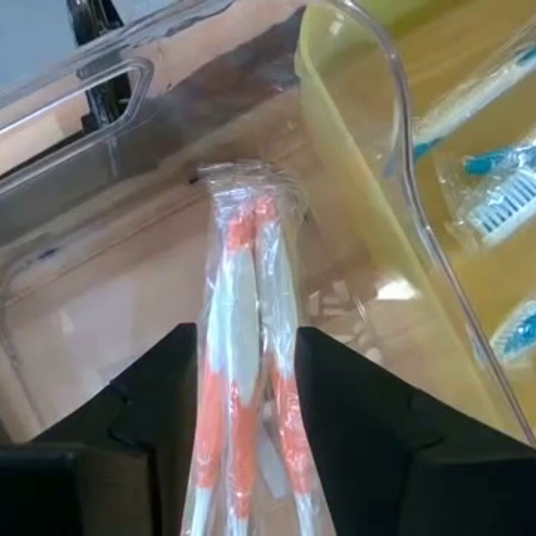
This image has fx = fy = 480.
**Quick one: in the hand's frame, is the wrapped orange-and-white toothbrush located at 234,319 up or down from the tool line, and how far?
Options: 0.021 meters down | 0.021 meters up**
0.021 meters down

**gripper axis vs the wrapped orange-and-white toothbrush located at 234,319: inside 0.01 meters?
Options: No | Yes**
No

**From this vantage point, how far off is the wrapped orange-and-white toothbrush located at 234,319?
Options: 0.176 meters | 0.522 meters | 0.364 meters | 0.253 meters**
0.176 meters

